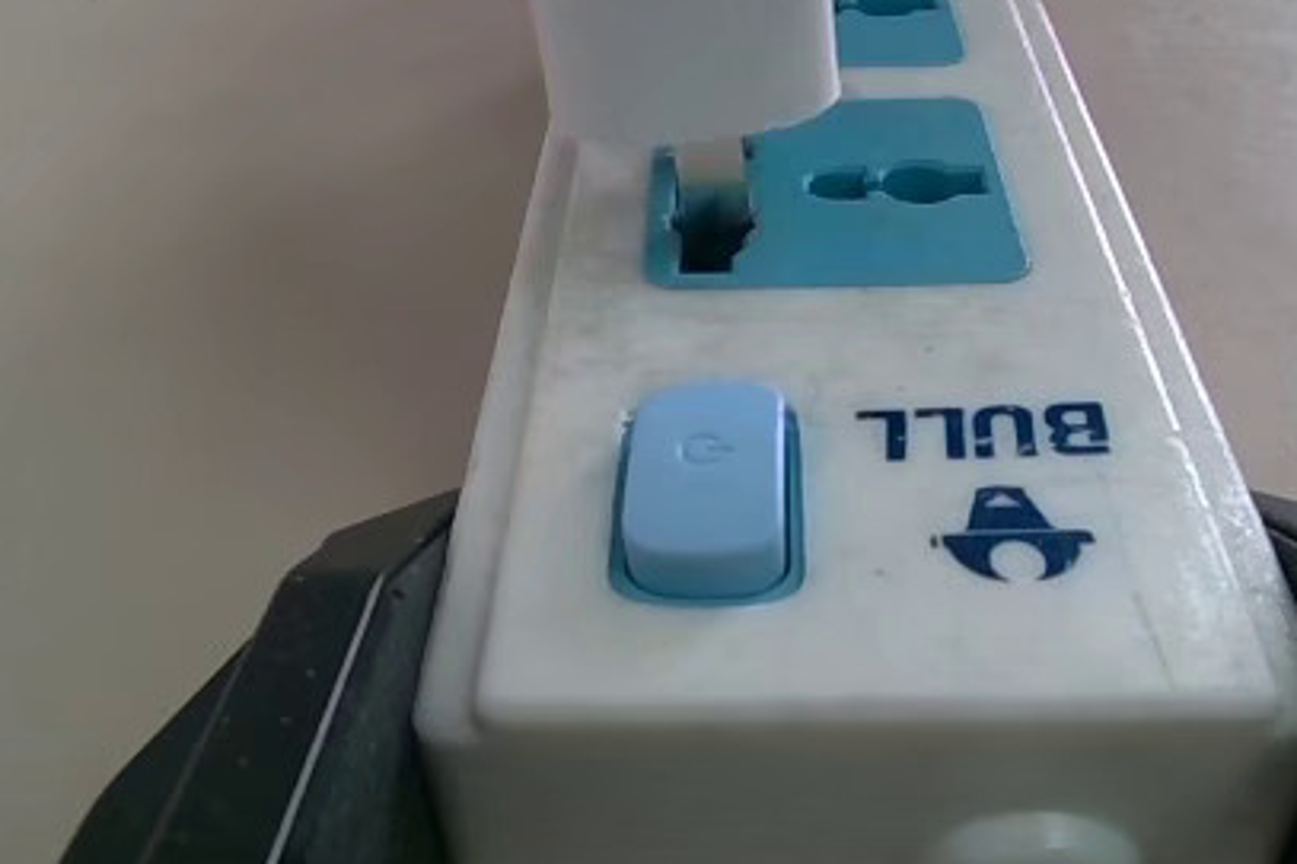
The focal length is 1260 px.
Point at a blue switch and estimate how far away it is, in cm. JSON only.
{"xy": [705, 495], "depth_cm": 8.5}
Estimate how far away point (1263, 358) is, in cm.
15.3
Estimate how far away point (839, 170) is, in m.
0.12
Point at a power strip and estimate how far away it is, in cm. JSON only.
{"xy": [967, 534], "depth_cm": 8.6}
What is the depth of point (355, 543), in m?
0.09
